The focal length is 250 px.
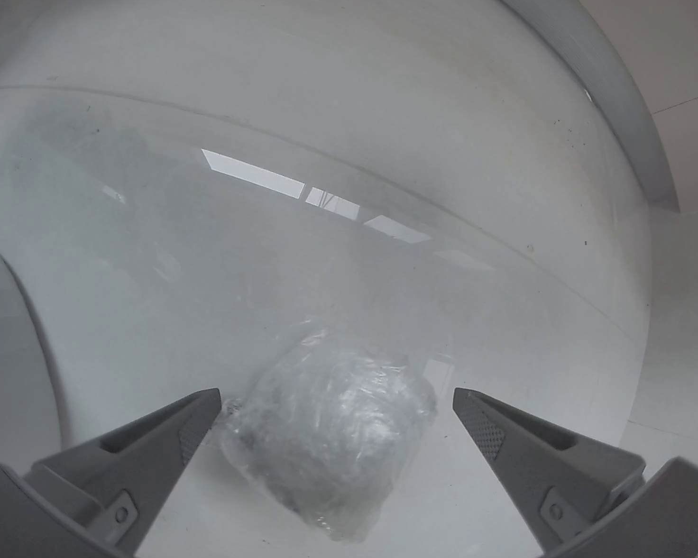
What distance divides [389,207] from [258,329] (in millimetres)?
95

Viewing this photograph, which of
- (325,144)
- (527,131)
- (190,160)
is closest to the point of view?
(190,160)

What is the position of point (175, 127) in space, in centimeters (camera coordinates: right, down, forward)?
(-9.0, -8.0, 9.7)

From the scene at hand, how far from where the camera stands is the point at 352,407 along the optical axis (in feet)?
0.39

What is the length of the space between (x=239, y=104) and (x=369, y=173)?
0.08 m

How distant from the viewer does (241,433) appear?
4.19 inches

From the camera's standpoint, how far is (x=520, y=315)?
6.85 inches

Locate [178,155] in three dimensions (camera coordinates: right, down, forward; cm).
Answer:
(-8.6, -6.2, 9.8)

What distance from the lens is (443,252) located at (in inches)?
5.80

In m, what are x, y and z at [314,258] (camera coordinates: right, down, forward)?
(-0.017, -0.010, 0.121)

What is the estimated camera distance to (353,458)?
0.413ft

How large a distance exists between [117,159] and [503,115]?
11.49 inches

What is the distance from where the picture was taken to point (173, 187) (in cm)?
9.8

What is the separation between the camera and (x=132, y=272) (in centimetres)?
9.2

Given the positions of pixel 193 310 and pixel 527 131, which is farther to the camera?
pixel 527 131

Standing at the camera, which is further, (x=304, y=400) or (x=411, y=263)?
(x=411, y=263)

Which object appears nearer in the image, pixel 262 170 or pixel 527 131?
pixel 262 170

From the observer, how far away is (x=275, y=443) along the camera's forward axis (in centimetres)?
11.2

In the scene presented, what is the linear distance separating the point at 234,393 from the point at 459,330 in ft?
0.45

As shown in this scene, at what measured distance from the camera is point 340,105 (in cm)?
12.7

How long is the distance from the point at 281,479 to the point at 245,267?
0.391ft

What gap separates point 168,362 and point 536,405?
29.3 cm

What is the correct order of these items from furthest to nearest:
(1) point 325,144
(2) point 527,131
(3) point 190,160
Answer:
(2) point 527,131, (1) point 325,144, (3) point 190,160
